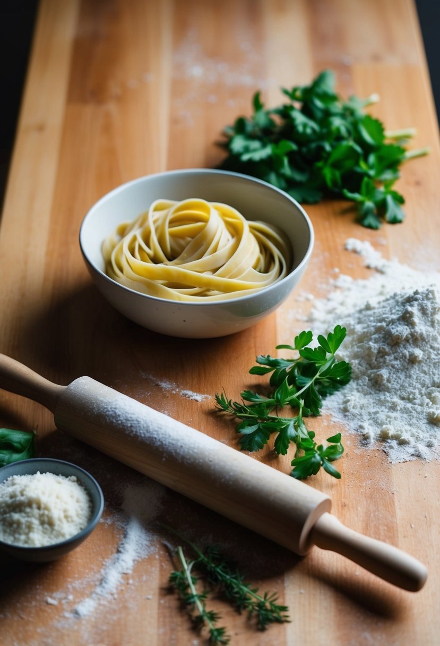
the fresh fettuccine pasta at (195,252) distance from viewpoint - 78.3 centimetres
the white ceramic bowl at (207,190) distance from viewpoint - 85.1 centimetres
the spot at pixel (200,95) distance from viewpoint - 103.7 centimetres
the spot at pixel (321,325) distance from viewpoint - 78.9 centimetres
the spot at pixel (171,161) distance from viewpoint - 95.6 centimetres
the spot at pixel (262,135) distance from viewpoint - 95.9 centimetres
